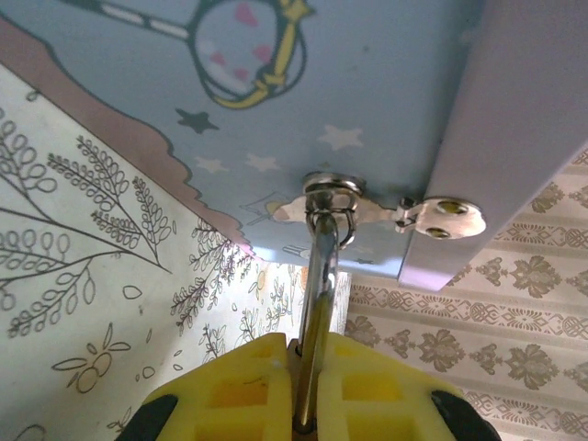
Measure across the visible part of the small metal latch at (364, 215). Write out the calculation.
Actual size ≈ 3.6 cm
Opposite edges: (292, 201), (464, 236)
Size in pixels = sqrt((464 - 292)^2 + (236 - 201)^2) = 176 px
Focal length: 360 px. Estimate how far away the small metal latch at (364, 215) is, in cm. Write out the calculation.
Depth = focal length * actual size / size in pixels = 360 * 3.6 / 176 = 7.4 cm
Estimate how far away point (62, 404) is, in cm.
6.5
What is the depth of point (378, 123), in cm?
4.8
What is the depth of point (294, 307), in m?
0.231
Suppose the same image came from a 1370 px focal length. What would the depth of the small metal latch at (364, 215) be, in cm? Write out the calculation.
Depth = focal length * actual size / size in pixels = 1370 * 3.6 / 176 = 28.0 cm
